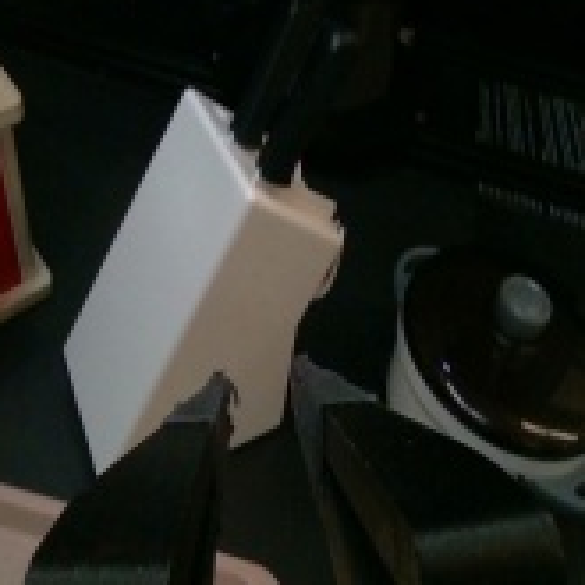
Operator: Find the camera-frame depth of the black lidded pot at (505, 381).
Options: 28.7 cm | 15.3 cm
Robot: 28.7 cm
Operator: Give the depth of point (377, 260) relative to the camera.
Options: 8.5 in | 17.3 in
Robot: 17.3 in
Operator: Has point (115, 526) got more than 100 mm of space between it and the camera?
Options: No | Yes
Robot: No
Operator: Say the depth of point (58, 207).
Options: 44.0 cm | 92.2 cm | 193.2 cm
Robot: 44.0 cm
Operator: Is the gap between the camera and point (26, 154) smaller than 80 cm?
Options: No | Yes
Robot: Yes
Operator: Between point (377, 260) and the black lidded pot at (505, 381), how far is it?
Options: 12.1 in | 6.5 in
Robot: 6.5 in
